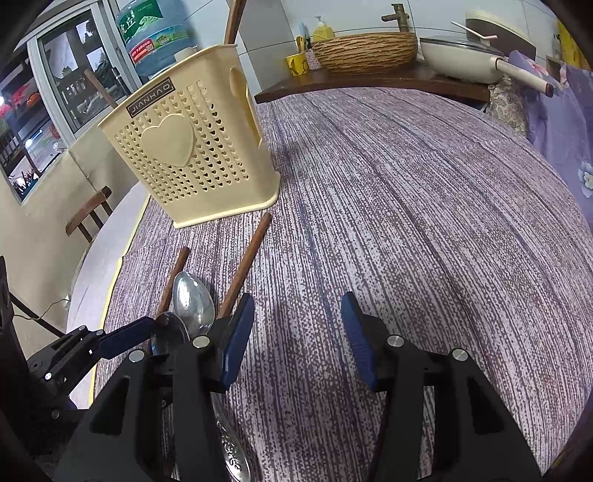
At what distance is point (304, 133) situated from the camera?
0.32 meters

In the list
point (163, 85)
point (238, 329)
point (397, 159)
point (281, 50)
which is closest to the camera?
point (238, 329)

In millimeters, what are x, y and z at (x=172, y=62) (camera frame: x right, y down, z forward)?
(-477, -677, 577)

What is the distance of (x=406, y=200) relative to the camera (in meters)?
0.18

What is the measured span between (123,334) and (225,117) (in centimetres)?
17.8

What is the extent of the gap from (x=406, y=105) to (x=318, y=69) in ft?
2.37

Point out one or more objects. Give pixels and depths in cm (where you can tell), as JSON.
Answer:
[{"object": "woven basket", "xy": [367, 52], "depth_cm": 47.4}, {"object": "chair", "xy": [89, 215]}]

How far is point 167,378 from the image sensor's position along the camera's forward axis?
6.1 cm

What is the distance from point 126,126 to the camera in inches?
5.57

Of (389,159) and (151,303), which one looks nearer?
(151,303)

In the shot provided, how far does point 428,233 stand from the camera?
149 millimetres

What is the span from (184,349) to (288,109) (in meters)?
0.47

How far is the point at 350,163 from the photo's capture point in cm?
23.1

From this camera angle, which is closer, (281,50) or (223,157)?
(223,157)

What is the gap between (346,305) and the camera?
112mm

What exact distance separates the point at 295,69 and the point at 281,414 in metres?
1.11

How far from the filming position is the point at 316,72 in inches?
29.55

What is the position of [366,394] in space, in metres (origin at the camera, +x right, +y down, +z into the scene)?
(0.036, 0.081, 0.096)
